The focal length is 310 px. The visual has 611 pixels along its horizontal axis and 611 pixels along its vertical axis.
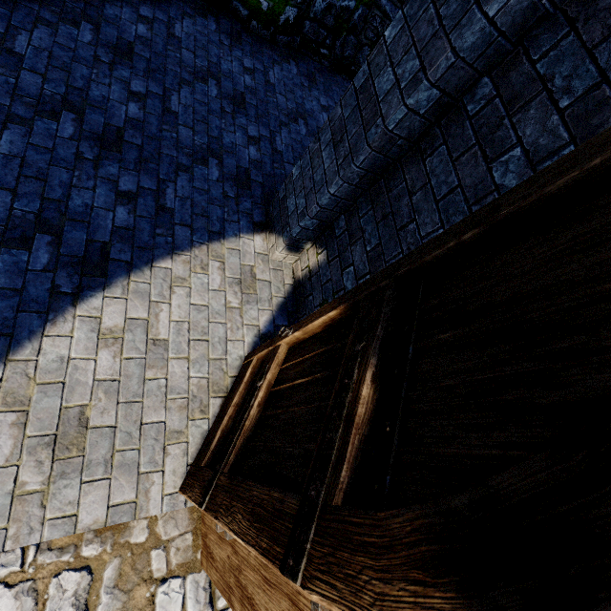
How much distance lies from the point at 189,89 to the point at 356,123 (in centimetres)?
298

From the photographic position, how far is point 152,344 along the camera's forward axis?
2.85 meters

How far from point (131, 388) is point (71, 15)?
176 inches

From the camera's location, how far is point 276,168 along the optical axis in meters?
4.51

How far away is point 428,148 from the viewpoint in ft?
7.42

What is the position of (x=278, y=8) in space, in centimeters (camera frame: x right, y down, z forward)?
(-46, -503, 517)

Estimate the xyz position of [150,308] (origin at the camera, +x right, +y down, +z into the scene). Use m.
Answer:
(-1.50, 0.03, 2.95)

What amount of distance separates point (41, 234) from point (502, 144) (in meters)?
3.63

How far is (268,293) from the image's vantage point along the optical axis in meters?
3.69

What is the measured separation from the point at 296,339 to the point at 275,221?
201 cm

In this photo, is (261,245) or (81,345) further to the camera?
(261,245)

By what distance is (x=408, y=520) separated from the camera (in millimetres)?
725

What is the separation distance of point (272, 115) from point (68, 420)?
4.86m

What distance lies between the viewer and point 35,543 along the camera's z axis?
6.81 feet

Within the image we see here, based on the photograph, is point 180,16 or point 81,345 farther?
point 180,16

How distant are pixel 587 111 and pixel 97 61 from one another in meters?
4.78

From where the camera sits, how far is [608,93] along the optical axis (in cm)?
141

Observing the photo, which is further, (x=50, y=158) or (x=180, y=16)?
(x=180, y=16)

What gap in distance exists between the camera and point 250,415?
2.13 m

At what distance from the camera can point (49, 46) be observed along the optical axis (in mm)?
3363

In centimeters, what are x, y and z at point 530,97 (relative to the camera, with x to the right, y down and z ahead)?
(124, -115, 169)

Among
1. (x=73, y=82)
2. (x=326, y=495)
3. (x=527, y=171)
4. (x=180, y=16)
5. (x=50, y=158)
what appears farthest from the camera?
(x=180, y=16)

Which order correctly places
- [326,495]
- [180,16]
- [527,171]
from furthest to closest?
[180,16], [527,171], [326,495]
